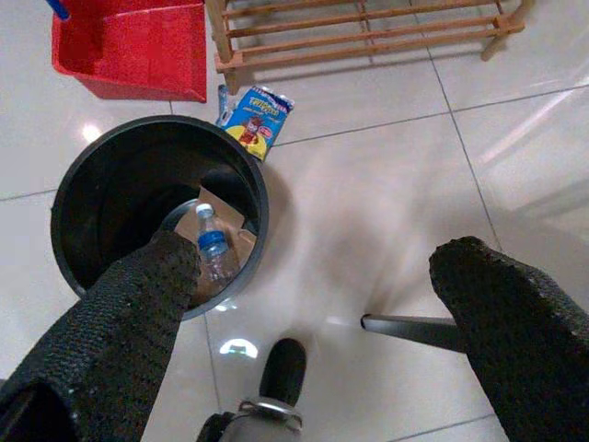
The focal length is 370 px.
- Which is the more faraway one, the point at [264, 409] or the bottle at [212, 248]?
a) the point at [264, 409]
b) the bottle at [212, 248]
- b) the bottle at [212, 248]
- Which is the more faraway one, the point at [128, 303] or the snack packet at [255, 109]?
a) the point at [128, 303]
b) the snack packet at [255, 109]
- b) the snack packet at [255, 109]
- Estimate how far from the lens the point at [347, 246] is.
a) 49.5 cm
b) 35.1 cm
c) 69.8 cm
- c) 69.8 cm
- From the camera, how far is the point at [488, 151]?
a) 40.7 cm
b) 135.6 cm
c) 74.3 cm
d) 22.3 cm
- c) 74.3 cm
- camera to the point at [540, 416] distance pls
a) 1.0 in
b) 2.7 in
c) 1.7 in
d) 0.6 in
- b) 2.7 in
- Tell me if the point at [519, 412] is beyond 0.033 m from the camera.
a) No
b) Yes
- b) Yes
